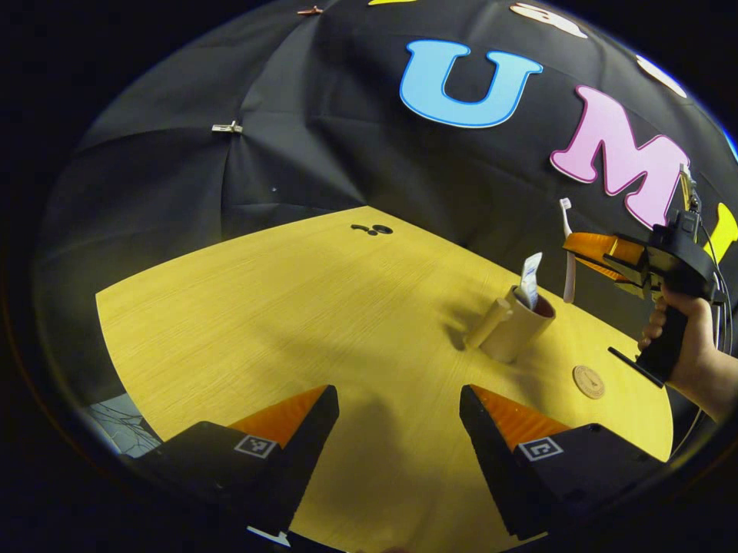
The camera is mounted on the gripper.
The distance from the camera to the coaster @ (x=589, y=381) is 258 mm.
Measured from the camera, the toothpaste @ (x=530, y=278) is 260 mm away.
Relative to the camera, the spot at pixel (x=491, y=451) sits at a depth of 72 mm.
In this image, the depth of the cup @ (x=519, y=332) is roughly 264 mm.
The picture puts the spot at pixel (x=332, y=302) at a depth of 329 mm.
In this image, the depth of the spot at pixel (x=465, y=190) is roughly 540 mm.
Seen from the camera, the spot at pixel (x=310, y=210) lies at a depth of 733 mm.
The z-distance from the camera to the spot at pixel (x=565, y=135) is 310 mm.
